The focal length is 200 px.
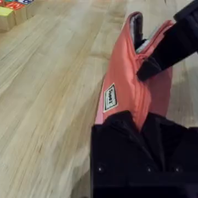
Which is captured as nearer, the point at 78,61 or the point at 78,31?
the point at 78,61

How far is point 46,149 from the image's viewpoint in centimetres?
22.8

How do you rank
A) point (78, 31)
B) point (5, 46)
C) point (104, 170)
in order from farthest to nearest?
point (78, 31) > point (5, 46) > point (104, 170)

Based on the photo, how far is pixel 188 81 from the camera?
0.361m

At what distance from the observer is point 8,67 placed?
0.309 meters

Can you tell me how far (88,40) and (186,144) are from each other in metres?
0.319

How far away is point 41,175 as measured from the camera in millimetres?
208

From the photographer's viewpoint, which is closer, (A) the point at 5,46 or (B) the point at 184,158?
(B) the point at 184,158

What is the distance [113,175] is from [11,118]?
18.9cm

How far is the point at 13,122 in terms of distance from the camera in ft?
0.802

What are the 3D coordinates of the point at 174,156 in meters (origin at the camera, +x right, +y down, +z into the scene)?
(0.042, 0.032, 0.115)

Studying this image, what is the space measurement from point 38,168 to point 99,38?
0.289 metres

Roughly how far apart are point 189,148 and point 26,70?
0.265m

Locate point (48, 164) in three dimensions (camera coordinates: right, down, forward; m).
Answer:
(-0.056, 0.072, 0.217)

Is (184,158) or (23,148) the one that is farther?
(23,148)

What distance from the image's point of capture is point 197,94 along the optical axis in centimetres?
34.1

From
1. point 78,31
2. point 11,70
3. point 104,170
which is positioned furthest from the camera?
point 78,31

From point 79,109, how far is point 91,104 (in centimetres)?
2.0

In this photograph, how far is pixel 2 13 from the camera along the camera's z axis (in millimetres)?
358

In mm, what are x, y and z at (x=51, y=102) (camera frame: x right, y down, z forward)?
(-66, 5, 277)

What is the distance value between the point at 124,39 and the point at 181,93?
6.14 inches

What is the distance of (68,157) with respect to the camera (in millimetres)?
227

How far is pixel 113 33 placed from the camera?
0.432 metres
